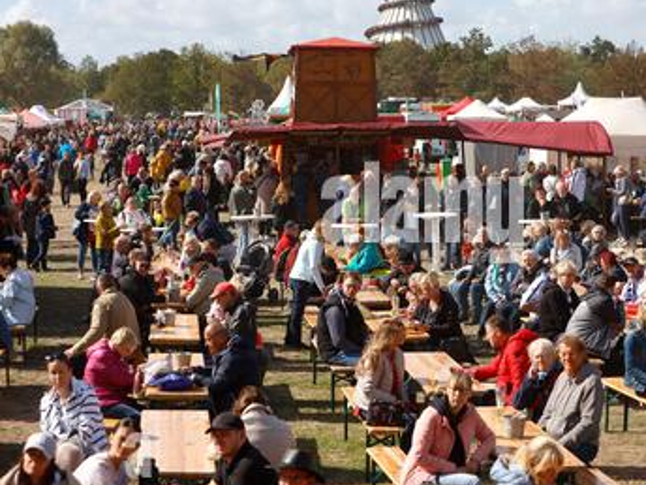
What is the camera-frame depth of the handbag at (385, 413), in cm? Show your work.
Opposite edges: (366, 413), (404, 414)
Real size across the line of sight ≈ 26.4 cm
Size in the image = √((404 − 366)² + (414 − 413)²) = 38 px
Focal length ≈ 1490 px
Distance = focal length × real size / size in the image = 1490 × 26.4 / 38 = 1035.2 cm
